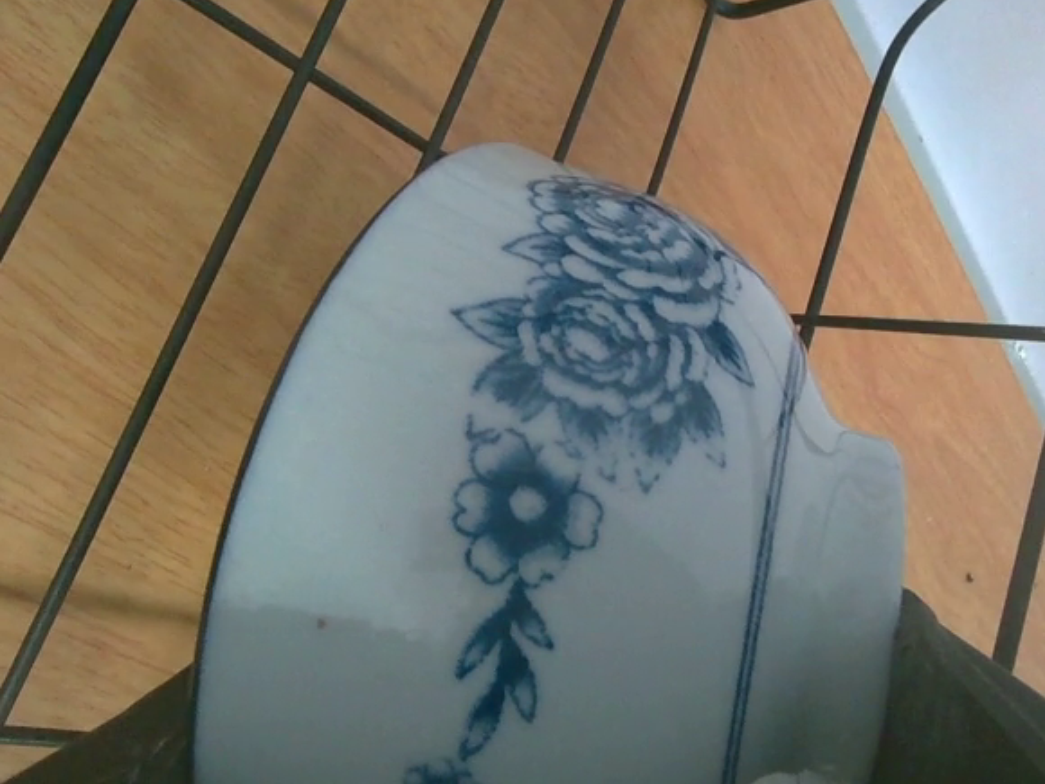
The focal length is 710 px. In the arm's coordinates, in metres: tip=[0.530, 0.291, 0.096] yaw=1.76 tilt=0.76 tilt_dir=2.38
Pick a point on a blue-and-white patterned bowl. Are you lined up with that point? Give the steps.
Blue-and-white patterned bowl: at (563, 543)
Spot straight below the gripper: (370, 513)
Offset right in the picture ≈ -0.019 m (measured in the arm's xy plane; from this camera angle, the point appears right of the landing spot)
Offset up in the picture ≈ 0.019 m (measured in the arm's xy plane; from this camera angle, the point appears below the landing spot)
Picture right, in the arm's axes = (cos(yaw), sin(yaw)) = (cos(1.76), sin(1.76)) = (-0.188, 0.982)
Picture up, in the arm's axes = (-sin(yaw), cos(yaw)) = (-0.982, -0.188)
Move = offset right * picture right + offset up * picture up = -0.019 * (-0.188, 0.982) + 0.019 * (-0.982, -0.188) = (-0.015, -0.022) m
New position = tip + move = (0.530, 0.291) + (-0.015, -0.022) = (0.515, 0.269) m
Distance to move = sqrt((-0.015)^2 + (-0.022)^2) = 0.027 m
Lined up (within 0.02 m)? 0.027 >= 0.02, so no
